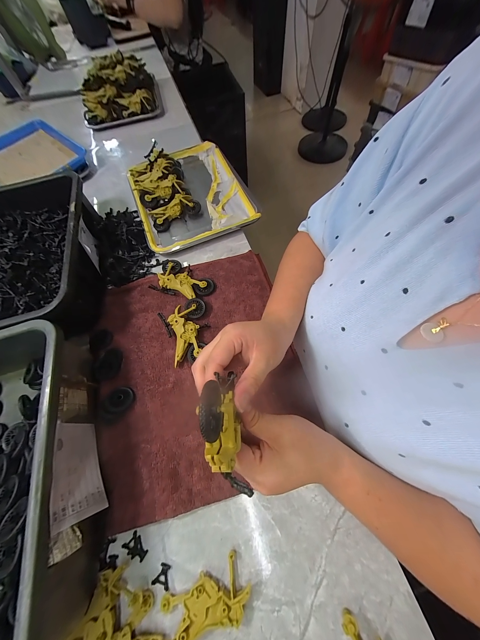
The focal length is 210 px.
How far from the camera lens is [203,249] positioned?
0.45 meters

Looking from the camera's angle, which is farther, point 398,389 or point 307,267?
point 307,267

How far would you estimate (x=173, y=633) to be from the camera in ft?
0.72

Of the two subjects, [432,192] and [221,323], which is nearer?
[432,192]

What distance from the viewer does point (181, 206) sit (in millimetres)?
489

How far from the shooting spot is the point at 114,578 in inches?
9.33

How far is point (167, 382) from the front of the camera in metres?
0.33

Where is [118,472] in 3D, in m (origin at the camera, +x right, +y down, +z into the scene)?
(-0.169, 0.213, 0.288)

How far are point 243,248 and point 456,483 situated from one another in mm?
434

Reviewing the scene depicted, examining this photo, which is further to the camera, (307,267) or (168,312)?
(168,312)

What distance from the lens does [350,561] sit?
0.24 m

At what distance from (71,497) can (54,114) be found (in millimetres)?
1348

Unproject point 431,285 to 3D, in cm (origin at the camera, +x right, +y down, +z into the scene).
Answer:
(14.7, -2.7, 15.9)

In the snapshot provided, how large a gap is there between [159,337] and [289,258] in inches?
10.10

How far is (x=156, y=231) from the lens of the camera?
18.70 inches

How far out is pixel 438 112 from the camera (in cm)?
15.8

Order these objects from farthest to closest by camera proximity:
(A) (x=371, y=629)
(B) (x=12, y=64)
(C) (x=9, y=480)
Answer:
(B) (x=12, y=64)
(C) (x=9, y=480)
(A) (x=371, y=629)

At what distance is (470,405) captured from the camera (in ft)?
0.47

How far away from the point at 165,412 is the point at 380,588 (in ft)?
1.05

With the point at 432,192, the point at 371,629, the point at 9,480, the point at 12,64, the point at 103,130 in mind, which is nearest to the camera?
the point at 432,192

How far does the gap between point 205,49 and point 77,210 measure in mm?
1556

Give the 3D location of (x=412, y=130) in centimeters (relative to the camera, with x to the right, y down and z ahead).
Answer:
(14.6, -16.0, 17.5)

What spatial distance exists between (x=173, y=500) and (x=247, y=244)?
0.45 meters
